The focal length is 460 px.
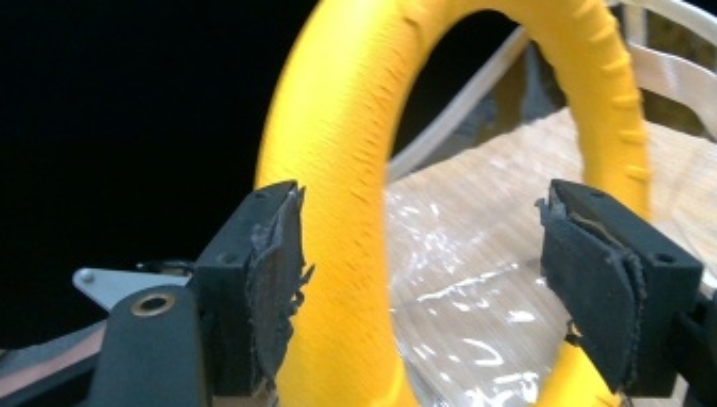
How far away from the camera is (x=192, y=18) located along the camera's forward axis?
977 mm

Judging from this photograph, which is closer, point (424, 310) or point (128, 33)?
point (424, 310)

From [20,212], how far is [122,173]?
222mm

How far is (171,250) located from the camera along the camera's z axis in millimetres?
1215

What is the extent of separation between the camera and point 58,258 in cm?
112.9

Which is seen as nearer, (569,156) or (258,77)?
(569,156)

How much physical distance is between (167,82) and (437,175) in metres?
0.734

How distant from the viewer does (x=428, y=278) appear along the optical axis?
0.411 m

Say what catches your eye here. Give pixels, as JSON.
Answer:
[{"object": "yellow ring", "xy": [360, 145]}]

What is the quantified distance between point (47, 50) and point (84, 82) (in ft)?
0.266

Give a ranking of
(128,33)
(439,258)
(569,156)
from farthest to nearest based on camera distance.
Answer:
1. (128,33)
2. (569,156)
3. (439,258)

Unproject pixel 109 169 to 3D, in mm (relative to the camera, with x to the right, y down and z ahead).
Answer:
(-559, -78, 1069)

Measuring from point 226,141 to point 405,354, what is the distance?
2.912 ft

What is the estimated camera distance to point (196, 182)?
45.22 inches

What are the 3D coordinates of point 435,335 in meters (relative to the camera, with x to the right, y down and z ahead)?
(0.060, 0.102, 0.359)

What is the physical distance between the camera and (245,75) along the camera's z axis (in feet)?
3.501

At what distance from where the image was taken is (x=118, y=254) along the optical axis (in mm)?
1172

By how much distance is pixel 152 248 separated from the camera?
119.5cm
